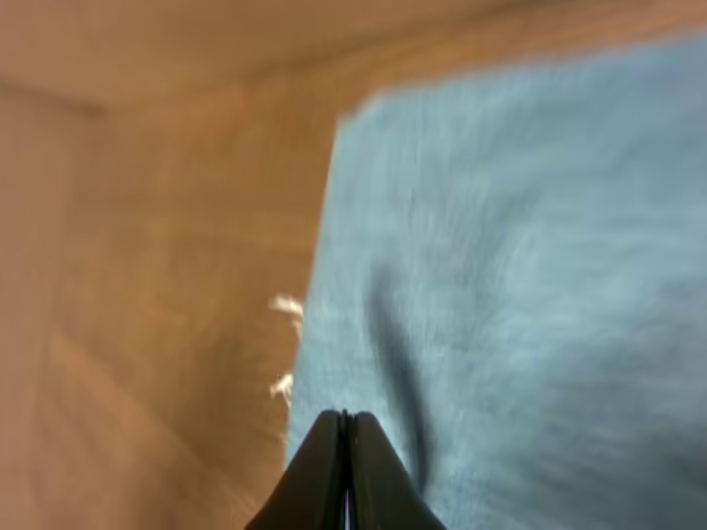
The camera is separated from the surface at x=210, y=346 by 461 mm.
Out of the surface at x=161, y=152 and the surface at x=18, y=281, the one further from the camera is the surface at x=18, y=281.
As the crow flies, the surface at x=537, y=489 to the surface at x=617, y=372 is 71 mm.
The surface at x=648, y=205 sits 222 mm from the camera.
